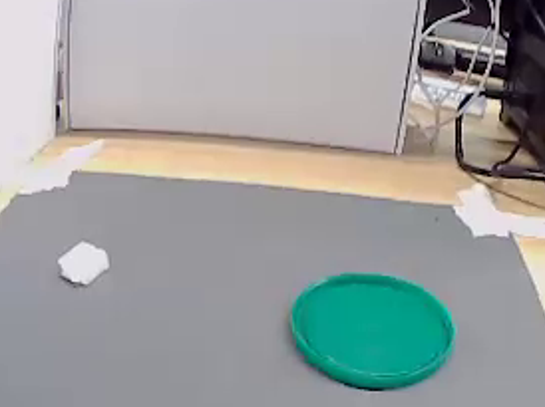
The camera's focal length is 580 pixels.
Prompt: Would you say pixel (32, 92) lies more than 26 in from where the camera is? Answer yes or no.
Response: no

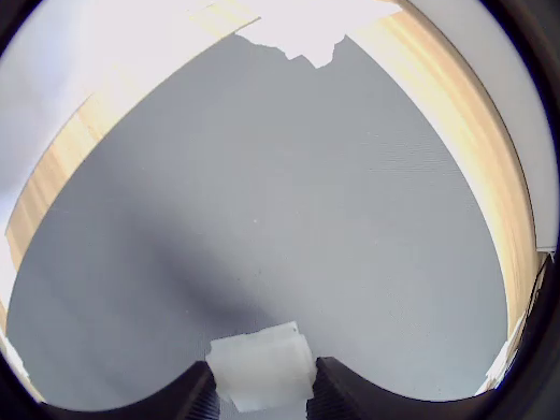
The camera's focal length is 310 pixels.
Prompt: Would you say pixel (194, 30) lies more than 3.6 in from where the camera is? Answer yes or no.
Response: yes

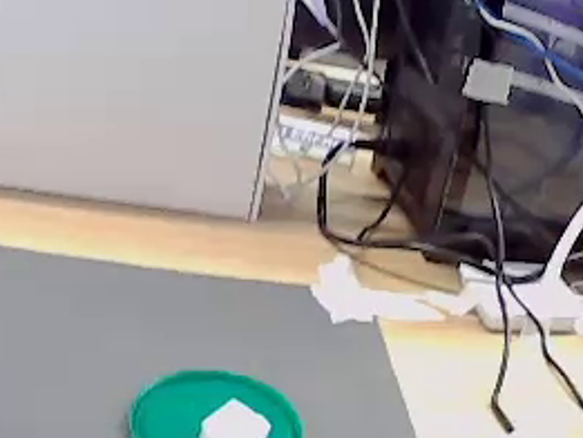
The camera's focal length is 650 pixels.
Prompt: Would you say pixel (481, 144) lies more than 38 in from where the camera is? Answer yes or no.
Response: no

